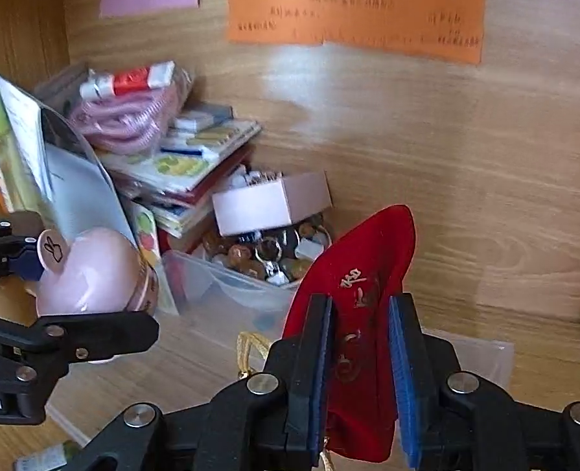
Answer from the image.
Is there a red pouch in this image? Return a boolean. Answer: true
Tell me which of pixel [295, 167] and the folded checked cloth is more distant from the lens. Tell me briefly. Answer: No folded checked cloth in view, so I can't say.
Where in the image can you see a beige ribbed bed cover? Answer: I can't answer that: there isn't a beige ribbed bed cover in the photo.
